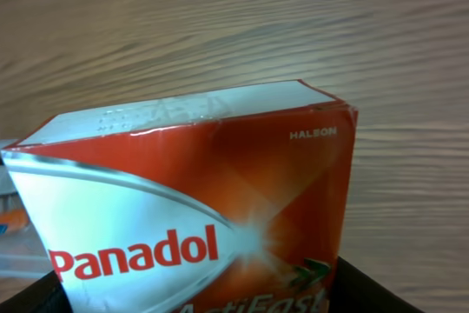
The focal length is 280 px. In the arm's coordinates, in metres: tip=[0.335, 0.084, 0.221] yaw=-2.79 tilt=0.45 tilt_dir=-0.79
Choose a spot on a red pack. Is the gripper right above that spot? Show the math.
Red pack: at (182, 188)
Where the gripper would land: (203, 258)
Gap right in the image ≈ 0.002 m
Gap up in the image ≈ 0.028 m
Image right, in the arm's axes = (cos(yaw), sin(yaw)) = (cos(-2.79), sin(-2.79)) = (-0.939, -0.344)
Image up, in the arm's axes = (-sin(yaw), cos(yaw)) = (0.344, -0.939)
Move = gap right × image right + gap up × image up = 0.002 × (-0.939, -0.344) + 0.028 × (0.344, -0.939) = (0.008, -0.027) m
Goal = tip + move = (0.335, 0.084) + (0.008, -0.027) = (0.343, 0.057) m
Length of the move = √(0.008² + (-0.027)²) = 0.028 m
Lined up (within 0.02 m)? 0.028 ≥ 0.02, so no
